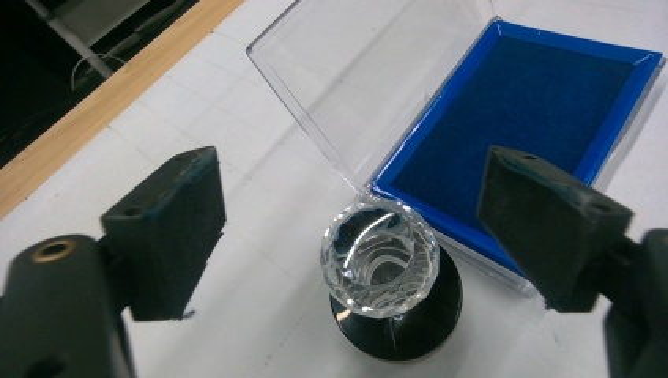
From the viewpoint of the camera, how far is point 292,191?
0.199m

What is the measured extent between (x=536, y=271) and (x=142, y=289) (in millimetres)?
91

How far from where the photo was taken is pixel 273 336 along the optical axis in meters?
0.161

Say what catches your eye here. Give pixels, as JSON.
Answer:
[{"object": "stamp", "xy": [380, 266]}]

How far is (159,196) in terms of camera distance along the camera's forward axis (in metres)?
0.073

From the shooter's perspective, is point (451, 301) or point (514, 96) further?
point (514, 96)

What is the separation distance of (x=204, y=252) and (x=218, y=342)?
97mm

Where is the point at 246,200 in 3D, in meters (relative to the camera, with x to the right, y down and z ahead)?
(-0.052, 0.007, 0.204)

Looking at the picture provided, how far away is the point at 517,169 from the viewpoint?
8.8 cm

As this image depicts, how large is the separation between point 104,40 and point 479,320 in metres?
1.701

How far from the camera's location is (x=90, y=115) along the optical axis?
0.324 meters

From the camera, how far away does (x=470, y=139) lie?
0.556ft

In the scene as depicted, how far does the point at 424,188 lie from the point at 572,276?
0.093 meters

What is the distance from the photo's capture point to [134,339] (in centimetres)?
17.7

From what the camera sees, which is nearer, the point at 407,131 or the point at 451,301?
the point at 451,301

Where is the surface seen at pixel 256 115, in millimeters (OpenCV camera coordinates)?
(-55, -52, 238)

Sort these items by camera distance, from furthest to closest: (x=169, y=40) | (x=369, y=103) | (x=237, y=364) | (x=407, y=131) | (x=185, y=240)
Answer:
(x=169, y=40) > (x=369, y=103) > (x=407, y=131) > (x=237, y=364) > (x=185, y=240)

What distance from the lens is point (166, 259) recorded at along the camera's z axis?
7.2 cm
